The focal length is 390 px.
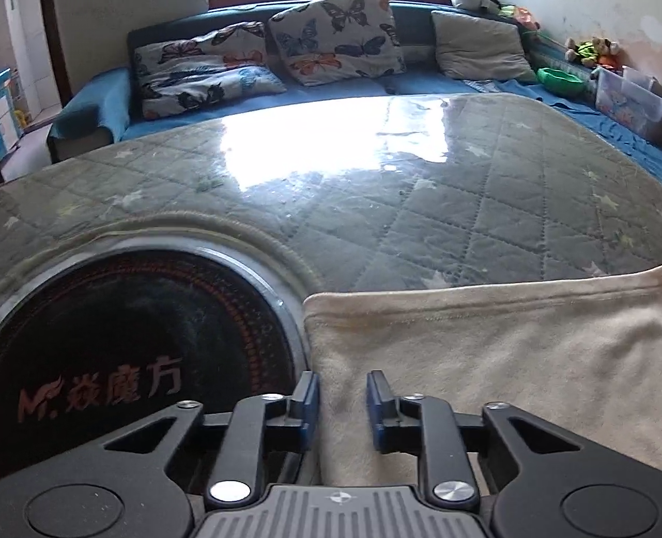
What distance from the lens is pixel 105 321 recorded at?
20.7cm

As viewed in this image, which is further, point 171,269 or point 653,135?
point 653,135

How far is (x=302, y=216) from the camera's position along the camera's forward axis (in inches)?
10.78

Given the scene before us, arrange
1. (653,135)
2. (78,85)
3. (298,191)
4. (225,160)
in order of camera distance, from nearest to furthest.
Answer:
(298,191), (225,160), (653,135), (78,85)

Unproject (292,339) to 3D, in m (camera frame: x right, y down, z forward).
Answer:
(-0.020, 0.037, 0.199)

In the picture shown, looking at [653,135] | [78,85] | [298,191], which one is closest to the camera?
[298,191]

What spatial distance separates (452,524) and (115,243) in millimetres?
287

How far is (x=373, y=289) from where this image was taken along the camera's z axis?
0.716ft

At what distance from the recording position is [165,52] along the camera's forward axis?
4.544 ft

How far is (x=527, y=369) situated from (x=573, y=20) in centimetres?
258.0

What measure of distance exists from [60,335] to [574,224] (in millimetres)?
390

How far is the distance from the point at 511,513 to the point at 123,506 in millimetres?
67

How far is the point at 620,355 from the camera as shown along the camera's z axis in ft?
0.56

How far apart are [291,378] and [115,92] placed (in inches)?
56.67

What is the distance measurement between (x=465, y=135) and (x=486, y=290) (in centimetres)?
24.7

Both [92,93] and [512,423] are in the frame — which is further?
[92,93]

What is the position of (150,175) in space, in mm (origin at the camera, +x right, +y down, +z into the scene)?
(-172, -90, 329)

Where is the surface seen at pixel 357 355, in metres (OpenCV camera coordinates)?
(0.013, 0.042, 0.182)

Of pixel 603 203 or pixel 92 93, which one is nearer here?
pixel 603 203

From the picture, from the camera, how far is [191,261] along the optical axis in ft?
0.80

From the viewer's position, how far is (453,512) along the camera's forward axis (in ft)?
0.17

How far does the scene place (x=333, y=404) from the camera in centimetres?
15.5

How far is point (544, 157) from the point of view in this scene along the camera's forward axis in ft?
1.18
